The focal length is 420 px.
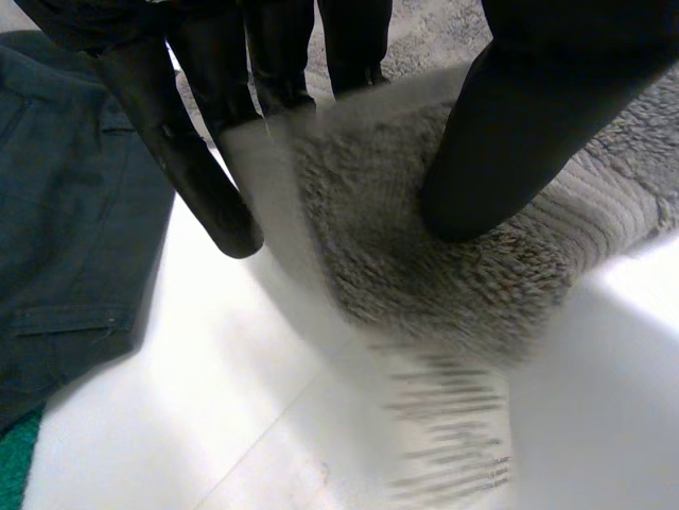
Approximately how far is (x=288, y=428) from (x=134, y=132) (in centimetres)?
21.2

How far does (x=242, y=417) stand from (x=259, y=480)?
24mm

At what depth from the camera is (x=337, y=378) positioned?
0.517 feet

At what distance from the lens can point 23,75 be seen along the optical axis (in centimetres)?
23.6

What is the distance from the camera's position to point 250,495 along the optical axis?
5.90 inches

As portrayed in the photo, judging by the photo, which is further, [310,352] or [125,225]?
[125,225]

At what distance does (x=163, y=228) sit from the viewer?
0.233 m

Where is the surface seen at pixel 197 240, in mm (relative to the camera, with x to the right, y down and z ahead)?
(-74, -9, 217)

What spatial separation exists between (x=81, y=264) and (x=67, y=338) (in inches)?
1.70

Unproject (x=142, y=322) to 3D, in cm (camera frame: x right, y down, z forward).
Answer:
(-9.9, 3.2, 20.7)

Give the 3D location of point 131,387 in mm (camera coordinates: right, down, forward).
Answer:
(-98, 61, 194)

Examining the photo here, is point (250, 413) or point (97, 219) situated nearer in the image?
point (250, 413)

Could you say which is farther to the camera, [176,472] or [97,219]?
[97,219]

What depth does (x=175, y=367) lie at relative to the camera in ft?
0.616

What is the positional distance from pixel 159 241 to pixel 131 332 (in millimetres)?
55

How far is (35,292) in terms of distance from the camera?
20.3cm

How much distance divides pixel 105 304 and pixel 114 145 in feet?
0.382

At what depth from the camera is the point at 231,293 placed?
0.632 feet

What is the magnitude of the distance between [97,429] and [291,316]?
110 mm

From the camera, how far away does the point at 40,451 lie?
202mm

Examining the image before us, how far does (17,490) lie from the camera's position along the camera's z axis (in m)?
0.194
